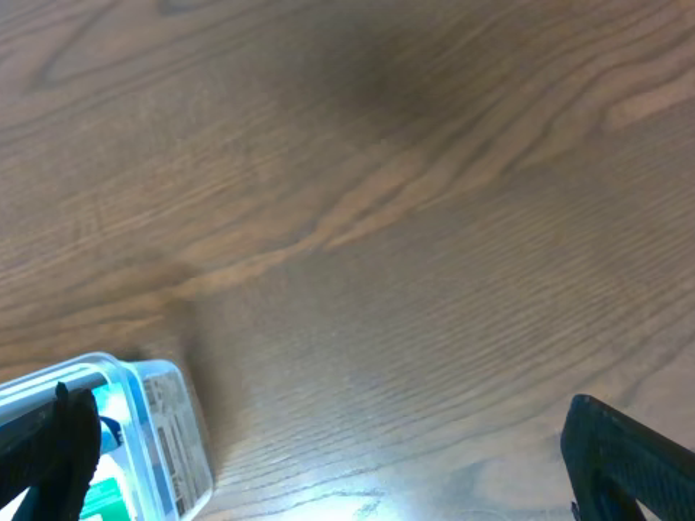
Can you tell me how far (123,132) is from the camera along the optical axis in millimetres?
393

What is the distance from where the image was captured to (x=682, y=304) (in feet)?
1.081

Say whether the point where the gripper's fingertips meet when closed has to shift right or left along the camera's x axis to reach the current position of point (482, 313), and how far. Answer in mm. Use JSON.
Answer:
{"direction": "right", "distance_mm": 101}

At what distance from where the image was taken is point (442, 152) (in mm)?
361

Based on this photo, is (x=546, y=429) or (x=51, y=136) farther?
(x=51, y=136)

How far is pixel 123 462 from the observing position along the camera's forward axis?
0.265m

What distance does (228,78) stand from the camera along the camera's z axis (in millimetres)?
388

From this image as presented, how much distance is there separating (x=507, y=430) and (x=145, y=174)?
345 mm

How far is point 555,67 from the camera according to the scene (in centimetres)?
35.9

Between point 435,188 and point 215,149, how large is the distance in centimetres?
18.0

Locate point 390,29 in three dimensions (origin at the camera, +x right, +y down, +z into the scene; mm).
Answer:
(34, -186, 377)

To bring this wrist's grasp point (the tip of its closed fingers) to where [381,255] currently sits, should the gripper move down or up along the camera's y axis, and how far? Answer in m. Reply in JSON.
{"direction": "up", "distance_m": 0.038}

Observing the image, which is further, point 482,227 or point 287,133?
point 287,133

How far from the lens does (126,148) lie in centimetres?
39.1

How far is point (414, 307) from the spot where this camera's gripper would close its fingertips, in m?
0.260

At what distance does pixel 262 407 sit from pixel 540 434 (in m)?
0.200

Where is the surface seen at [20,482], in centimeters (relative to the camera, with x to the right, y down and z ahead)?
(-4.8, 3.3, 6.7)

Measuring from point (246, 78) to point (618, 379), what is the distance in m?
0.362

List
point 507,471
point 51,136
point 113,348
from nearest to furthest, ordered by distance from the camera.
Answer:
point 507,471 → point 113,348 → point 51,136

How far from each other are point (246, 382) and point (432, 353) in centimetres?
14.1

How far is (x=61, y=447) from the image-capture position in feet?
0.250

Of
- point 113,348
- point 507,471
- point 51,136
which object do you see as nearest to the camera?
point 507,471

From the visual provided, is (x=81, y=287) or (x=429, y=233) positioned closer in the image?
(x=429, y=233)

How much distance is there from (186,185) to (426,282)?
8.21 inches

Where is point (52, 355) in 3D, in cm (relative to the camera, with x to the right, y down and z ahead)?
(-24.3, 7.8, 37.6)

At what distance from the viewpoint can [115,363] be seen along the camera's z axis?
277 millimetres

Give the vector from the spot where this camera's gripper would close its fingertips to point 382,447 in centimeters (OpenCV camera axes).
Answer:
(2.9, 10.1, 24.6)
